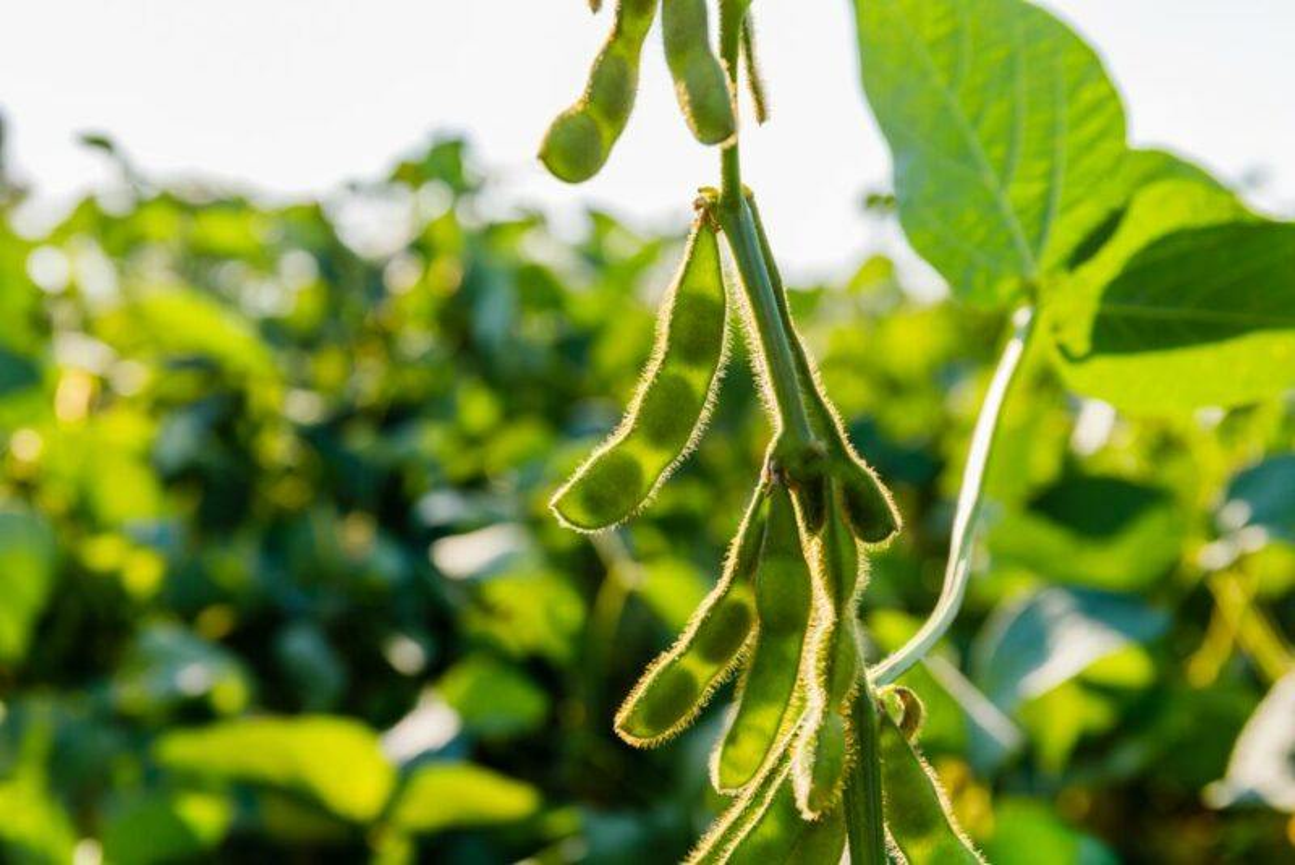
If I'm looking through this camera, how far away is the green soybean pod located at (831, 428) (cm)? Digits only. 31.9
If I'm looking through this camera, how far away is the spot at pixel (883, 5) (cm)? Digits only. 40.0
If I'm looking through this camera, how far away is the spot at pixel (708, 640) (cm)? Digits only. 33.3
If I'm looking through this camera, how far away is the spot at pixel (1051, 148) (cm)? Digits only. 41.8
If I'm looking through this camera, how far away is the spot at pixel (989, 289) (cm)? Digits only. 43.1
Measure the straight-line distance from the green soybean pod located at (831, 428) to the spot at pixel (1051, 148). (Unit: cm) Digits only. 12.1
